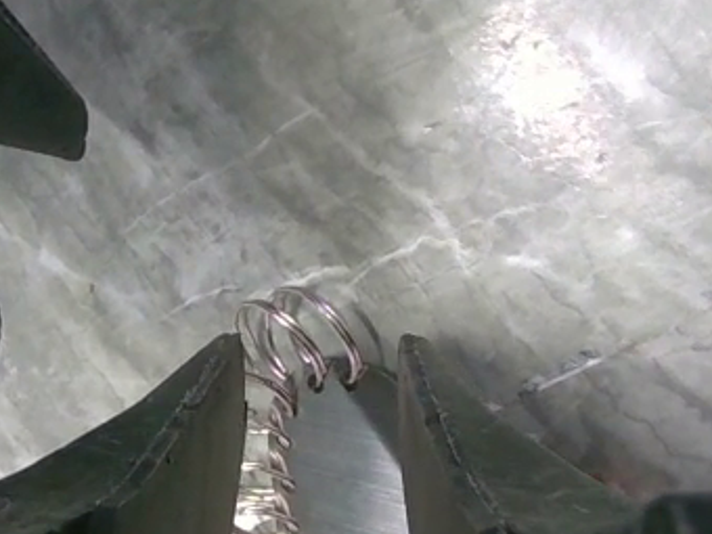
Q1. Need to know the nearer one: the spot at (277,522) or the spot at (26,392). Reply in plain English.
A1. the spot at (277,522)

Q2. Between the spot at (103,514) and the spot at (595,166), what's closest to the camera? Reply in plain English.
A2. The spot at (103,514) is nearer the lens.

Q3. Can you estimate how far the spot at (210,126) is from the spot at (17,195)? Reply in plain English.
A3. Estimated: 7.5 cm.

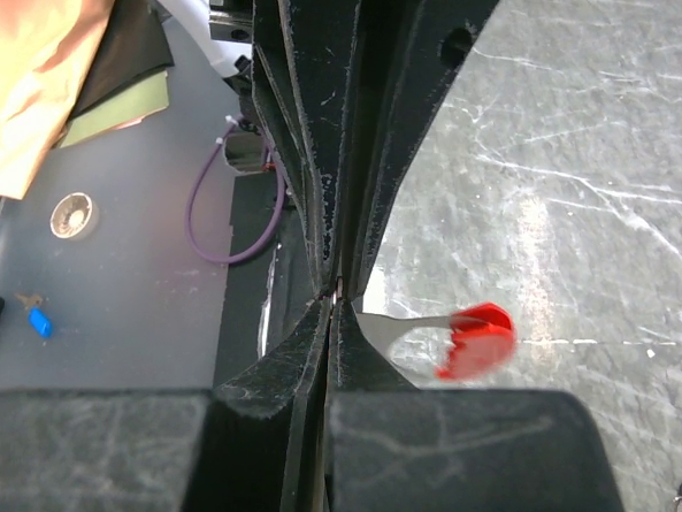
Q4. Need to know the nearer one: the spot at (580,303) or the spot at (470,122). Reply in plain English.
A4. the spot at (580,303)

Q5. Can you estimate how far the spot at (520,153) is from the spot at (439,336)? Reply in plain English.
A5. Estimated: 21.2 cm.

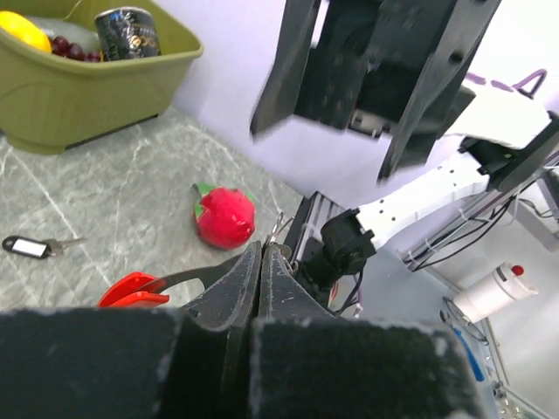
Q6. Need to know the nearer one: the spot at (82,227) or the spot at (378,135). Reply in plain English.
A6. the spot at (378,135)

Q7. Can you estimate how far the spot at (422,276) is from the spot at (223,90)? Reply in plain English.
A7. Estimated: 67.5 cm.

